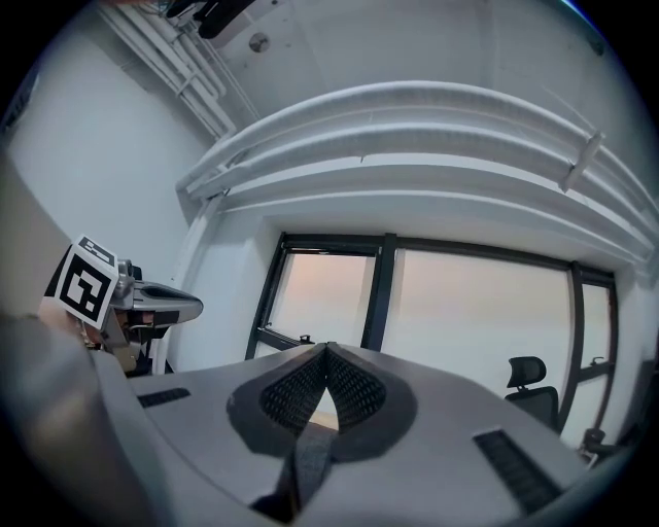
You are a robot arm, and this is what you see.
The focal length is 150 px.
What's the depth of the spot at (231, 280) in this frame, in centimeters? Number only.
102.2
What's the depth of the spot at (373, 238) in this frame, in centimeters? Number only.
103.8
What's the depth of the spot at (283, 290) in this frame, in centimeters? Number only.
123.3
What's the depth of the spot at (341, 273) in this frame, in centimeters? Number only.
110.1
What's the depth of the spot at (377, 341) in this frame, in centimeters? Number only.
79.6
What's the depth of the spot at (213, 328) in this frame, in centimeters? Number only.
94.7
